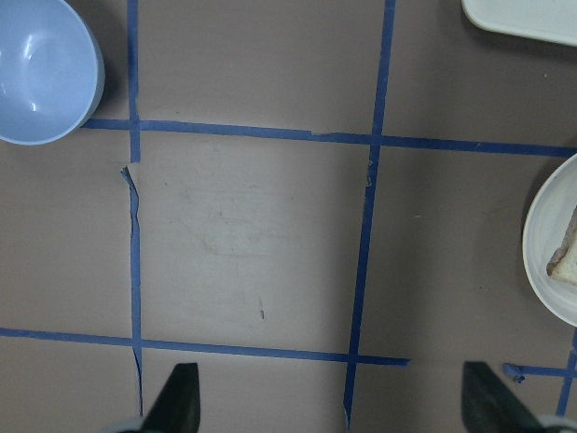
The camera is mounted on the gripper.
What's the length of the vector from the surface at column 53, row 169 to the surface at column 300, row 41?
280 millimetres
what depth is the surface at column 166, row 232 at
454 millimetres
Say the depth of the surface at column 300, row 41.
410 millimetres
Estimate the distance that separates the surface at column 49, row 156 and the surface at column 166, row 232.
139 millimetres
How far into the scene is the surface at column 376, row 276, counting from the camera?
457 millimetres
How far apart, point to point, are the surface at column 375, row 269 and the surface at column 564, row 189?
203 millimetres
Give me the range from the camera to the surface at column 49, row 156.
441 millimetres
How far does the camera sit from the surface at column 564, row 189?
427 millimetres
